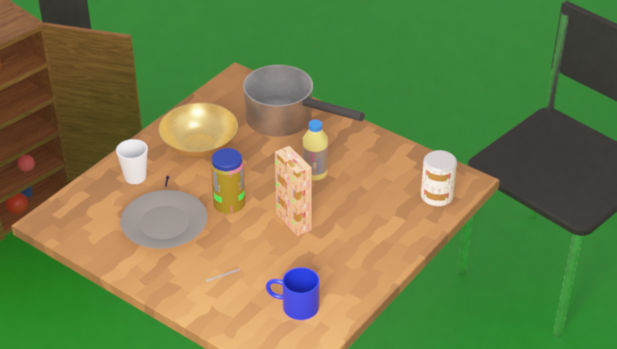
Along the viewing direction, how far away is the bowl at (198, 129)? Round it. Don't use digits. Nine feet
